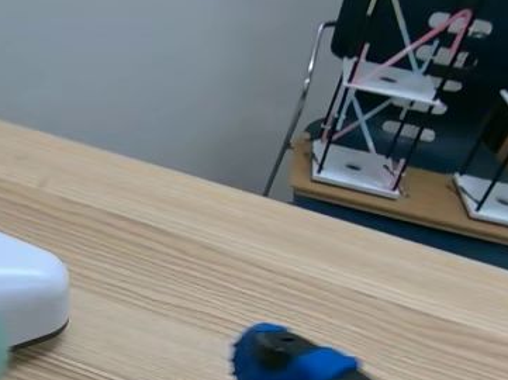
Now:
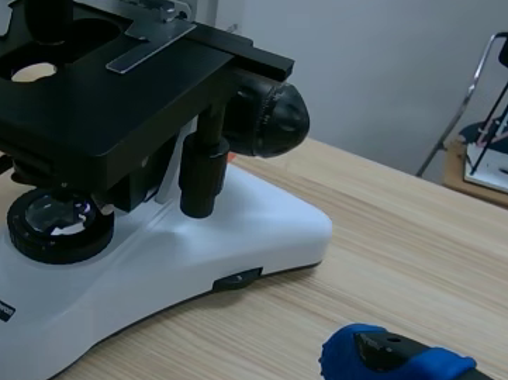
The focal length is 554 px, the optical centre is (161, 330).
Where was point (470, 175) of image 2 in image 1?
[318, 174]
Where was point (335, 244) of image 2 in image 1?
[98, 293]
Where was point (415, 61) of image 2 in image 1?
[251, 57]
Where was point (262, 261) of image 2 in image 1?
out of view
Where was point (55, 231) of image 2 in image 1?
out of view
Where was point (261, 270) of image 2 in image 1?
out of view
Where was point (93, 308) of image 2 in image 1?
out of view
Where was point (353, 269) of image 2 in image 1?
[121, 330]
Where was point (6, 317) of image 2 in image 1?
out of view
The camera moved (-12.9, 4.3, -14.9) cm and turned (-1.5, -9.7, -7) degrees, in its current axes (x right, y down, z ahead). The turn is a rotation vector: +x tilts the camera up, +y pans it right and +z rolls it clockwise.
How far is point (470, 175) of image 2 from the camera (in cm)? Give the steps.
Same point in image 1: (318, 174)
Lens distortion: too large to triangulate
Depth by eye ≈ 105.9 cm
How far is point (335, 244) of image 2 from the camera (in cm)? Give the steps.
Same point in image 1: (98, 293)
Lens distortion: small
With the camera's turn undone = (98, 293) rotated by (1.5, 9.7, 7) degrees = (198, 277)
Shift in x = 198 − 335 = -137 px
Pixels from centre = 198 − 161 = 37 px
Depth = (focal length × move right − pixels from centre × move ahead) ÷ shift = (554 × (-12.9) − 37 × (-14.9)) ÷ (-137) = (-7146.6 − (-551.3)) ÷ (-137) = -6595.3 ÷ (-137) = 48.1 cm
